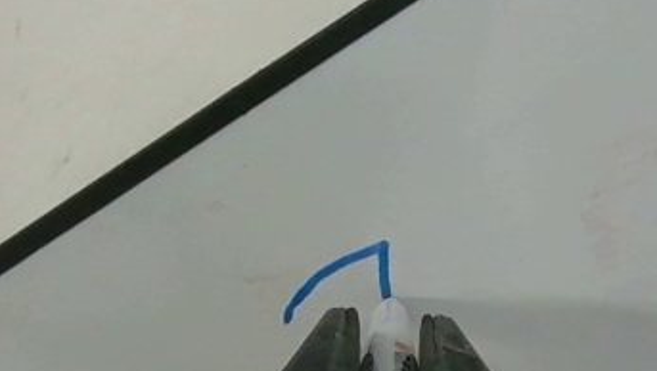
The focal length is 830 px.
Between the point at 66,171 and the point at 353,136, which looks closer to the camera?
the point at 353,136

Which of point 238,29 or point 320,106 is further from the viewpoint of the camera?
point 238,29

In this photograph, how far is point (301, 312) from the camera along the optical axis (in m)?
0.18

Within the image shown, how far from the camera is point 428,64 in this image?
0.567ft

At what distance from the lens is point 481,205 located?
0.583ft

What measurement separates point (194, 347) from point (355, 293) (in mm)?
38

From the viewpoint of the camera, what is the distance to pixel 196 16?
539mm

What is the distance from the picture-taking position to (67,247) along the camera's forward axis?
186 millimetres

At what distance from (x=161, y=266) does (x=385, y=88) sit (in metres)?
0.06

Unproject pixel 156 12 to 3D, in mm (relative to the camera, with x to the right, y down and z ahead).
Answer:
(-110, -112, 557)

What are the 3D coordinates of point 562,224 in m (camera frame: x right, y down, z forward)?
(0.051, 0.009, 0.178)

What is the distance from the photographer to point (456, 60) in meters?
0.17

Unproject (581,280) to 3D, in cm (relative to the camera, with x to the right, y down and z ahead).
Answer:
(5.6, 2.1, 18.0)

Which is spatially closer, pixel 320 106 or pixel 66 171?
pixel 320 106

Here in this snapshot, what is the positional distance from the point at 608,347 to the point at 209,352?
90mm

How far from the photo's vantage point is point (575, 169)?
175 millimetres

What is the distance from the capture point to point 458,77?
0.567 ft

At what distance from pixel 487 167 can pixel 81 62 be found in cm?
44.7

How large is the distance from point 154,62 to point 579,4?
1.333ft

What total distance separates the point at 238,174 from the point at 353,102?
2.9 centimetres

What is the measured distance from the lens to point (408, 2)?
0.17 metres
